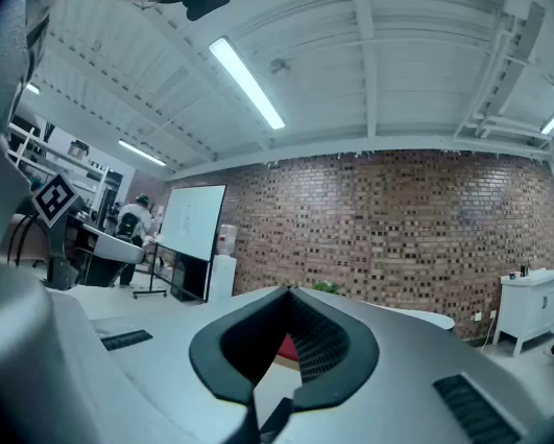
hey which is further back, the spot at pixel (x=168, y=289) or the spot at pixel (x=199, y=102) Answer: spot at pixel (x=168, y=289)
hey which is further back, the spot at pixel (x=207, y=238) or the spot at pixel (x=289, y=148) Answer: spot at pixel (x=289, y=148)
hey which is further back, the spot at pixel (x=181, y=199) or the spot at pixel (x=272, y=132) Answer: spot at pixel (x=272, y=132)
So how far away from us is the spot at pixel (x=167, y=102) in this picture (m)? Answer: 1.95
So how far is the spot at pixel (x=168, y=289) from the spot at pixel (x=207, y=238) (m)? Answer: 1.92
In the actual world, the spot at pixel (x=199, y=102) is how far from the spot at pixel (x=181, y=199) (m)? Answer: 1.59
